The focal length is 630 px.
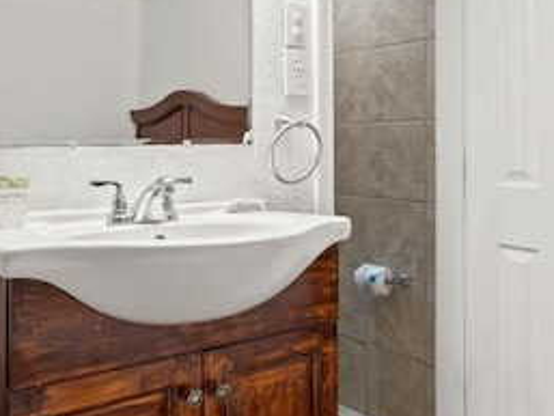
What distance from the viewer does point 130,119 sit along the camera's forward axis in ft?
4.87

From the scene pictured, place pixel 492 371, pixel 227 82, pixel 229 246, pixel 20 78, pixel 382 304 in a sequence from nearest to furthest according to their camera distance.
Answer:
1. pixel 229 246
2. pixel 20 78
3. pixel 227 82
4. pixel 492 371
5. pixel 382 304

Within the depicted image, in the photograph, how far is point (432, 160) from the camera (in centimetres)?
240

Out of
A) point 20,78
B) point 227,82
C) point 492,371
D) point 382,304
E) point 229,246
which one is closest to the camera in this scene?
point 229,246

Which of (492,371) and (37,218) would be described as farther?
(492,371)

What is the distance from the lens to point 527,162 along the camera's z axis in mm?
1912

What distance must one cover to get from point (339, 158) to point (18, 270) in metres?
2.00

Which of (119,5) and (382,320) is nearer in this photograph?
(119,5)

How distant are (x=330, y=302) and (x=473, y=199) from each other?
871mm

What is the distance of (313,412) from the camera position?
1.44 m

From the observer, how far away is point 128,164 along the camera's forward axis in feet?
4.86

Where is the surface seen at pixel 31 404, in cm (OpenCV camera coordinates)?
(-40, 31, 107)

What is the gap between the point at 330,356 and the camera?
146 cm

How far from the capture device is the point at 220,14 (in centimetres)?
159

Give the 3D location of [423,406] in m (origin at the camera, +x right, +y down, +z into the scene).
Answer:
(0.58, 0.76, 2.57)

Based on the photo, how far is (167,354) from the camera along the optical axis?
47.5 inches

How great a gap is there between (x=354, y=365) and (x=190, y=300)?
1.88 m

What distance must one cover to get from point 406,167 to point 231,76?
3.66 ft

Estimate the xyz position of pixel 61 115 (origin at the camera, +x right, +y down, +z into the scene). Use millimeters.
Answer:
(-473, -208, 1388)

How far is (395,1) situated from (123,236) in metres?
1.70

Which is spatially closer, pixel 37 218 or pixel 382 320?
pixel 37 218

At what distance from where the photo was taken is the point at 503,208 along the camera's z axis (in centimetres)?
199

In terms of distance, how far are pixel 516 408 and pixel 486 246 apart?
1.63ft
